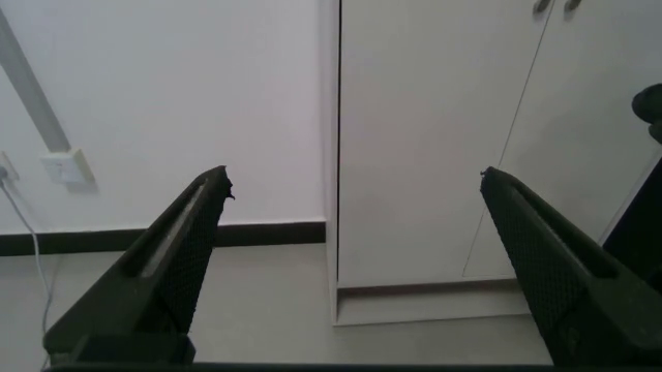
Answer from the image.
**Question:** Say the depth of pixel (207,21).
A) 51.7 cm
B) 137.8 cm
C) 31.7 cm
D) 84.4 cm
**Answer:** A)

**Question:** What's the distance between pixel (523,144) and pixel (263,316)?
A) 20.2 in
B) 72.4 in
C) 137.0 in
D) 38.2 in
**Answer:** A)

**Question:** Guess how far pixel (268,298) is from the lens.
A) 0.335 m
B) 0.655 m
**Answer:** B)

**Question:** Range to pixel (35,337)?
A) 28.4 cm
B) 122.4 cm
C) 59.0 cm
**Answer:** C)

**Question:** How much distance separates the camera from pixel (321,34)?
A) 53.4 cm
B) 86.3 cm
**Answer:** A)

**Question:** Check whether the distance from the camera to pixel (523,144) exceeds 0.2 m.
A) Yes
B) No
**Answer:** A)

